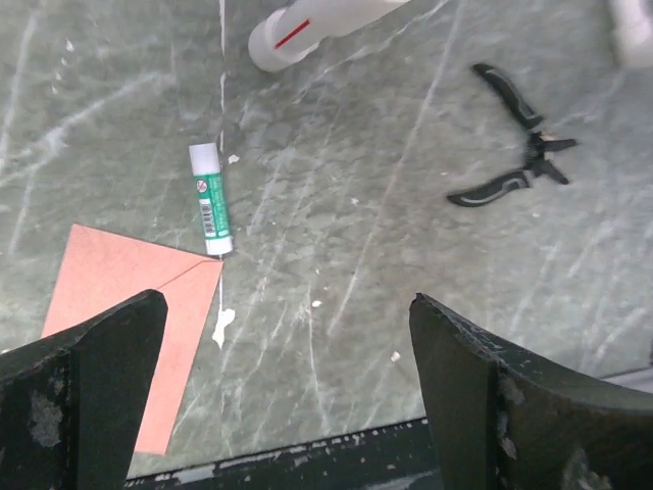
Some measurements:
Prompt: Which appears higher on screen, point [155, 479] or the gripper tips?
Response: The gripper tips.

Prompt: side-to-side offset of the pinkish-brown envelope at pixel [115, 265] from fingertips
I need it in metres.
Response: Left by 0.132 m.

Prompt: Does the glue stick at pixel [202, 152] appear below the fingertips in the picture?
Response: No.

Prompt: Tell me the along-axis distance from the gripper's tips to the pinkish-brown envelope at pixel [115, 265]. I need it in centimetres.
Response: 10.8 cm.

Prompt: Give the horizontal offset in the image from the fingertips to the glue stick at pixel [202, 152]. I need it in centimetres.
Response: Left by 7.1 cm.

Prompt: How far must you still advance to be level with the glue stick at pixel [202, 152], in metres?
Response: 0.176 m.

